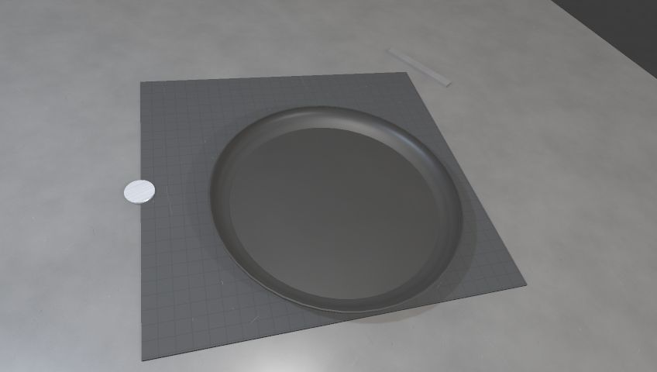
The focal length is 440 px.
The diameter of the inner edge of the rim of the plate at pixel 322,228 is 23.1cm.
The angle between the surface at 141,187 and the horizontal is 0 deg.
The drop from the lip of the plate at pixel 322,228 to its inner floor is 1.5cm.
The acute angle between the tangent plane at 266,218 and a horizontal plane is 0 deg.
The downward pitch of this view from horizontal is 50 deg.
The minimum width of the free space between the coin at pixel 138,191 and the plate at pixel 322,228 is 5.1cm.
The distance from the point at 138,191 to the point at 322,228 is 16.7cm.
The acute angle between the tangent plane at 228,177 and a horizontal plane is 24 deg.
